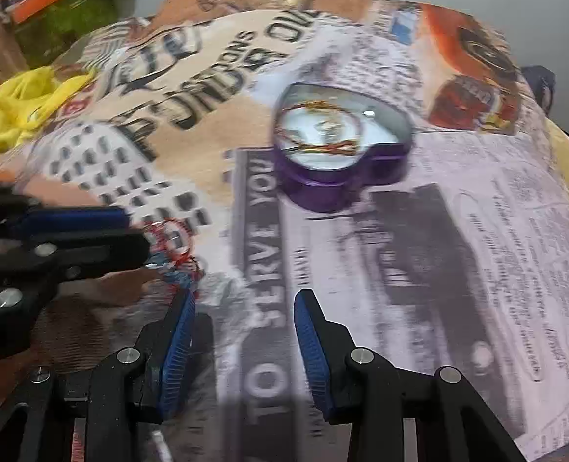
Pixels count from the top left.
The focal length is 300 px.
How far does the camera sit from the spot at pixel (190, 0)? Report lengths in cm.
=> About 43.6 centimetres.
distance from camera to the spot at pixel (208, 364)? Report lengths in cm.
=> The spot at pixel (208, 364) sits about 12.0 centimetres away.
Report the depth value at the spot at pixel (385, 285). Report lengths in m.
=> I'd say 0.146 metres.
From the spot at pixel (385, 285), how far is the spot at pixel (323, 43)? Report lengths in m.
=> My estimate is 0.233 metres.
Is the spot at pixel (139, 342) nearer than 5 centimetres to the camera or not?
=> no
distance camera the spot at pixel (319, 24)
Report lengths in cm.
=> Looks like 27.4 centimetres.
